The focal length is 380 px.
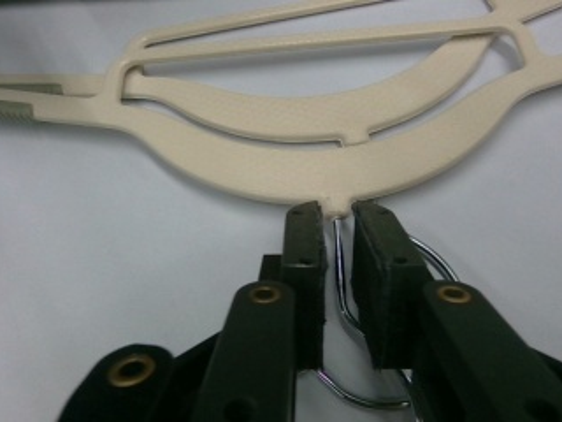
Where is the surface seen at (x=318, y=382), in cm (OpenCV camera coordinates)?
(1.0, 4.3, 9.6)

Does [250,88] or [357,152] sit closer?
[357,152]

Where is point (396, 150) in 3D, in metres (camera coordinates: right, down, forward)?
(0.031, -0.016, 0.101)

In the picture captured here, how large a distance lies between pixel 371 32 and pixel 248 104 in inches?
2.26

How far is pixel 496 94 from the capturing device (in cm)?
12.1

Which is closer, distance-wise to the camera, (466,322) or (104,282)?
(466,322)

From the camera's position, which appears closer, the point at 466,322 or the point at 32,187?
the point at 466,322

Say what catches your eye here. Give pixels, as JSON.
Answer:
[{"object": "wire hook", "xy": [338, 264]}]

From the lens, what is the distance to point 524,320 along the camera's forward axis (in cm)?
9.6

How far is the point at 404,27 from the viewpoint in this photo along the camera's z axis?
145 mm

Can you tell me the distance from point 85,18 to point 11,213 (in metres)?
0.094

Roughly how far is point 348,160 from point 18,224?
4.20 inches

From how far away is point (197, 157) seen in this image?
0.119 m

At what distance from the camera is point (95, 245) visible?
12.0 cm

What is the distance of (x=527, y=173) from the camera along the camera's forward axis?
0.376ft

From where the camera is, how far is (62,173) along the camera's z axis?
0.440ft

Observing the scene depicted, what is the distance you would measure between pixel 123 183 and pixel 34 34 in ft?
0.308

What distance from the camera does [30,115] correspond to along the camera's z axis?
14.3 cm
